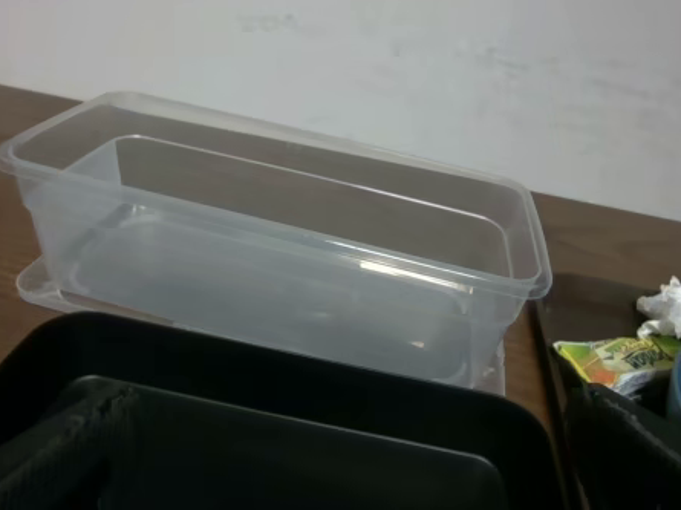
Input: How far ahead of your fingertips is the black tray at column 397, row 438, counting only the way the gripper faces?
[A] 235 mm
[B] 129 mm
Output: B
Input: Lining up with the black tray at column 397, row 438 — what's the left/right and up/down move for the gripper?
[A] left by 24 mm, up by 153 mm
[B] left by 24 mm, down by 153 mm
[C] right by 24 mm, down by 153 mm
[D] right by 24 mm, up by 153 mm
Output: C
